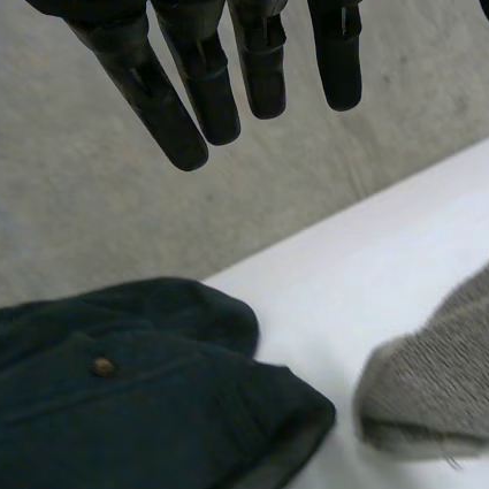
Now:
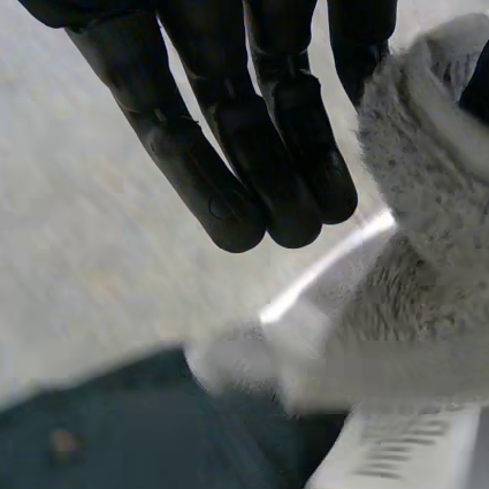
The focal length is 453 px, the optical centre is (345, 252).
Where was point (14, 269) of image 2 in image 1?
[44, 167]
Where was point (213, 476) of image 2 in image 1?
[212, 420]
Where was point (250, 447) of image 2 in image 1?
[241, 406]
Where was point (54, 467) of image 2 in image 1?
[97, 382]
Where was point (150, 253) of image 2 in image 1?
[166, 180]
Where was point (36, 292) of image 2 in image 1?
[60, 192]
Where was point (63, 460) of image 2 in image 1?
[104, 378]
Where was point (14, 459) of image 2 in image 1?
[67, 368]
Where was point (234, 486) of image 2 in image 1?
[226, 431]
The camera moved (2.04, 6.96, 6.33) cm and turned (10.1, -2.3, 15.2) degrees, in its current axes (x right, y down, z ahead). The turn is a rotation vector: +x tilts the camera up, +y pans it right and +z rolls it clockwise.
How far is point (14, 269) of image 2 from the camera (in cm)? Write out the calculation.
In image 1: (44, 167)
Lens distortion: small
Corrected for the turn = (44, 167) rotated by (-10.1, 2.3, -15.2) degrees = (69, 325)
Parallax in y = 325 - 269 = 56 px
Pixels from centre = 325 - 252 = 73 px
Depth = (focal length * move down - pixels from centre * move ahead) / parallax = (453 * 6.96 - 73 * 6.33) / 56 = (3152.88 - 462.09) / 56 = 2690.79 / 56 = 48.0 cm
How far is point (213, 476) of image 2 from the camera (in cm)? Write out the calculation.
In image 1: (212, 420)
Lens distortion: small
Corrected for the turn = (212, 420) rotated by (-10.1, 2.3, -15.2) degrees = (284, 546)
Parallax in x = 284 - 213 = 71 px
Pixels from centre = 284 - 345 = -61 px
Depth = (focal length * move right - pixels from centre * move ahead) / parallax = (453 * 2.04 - (-61) * 6.33) / 71 = (924.12 - (-386.13)) / 71 = 1310.25 / 71 = 18.5 cm
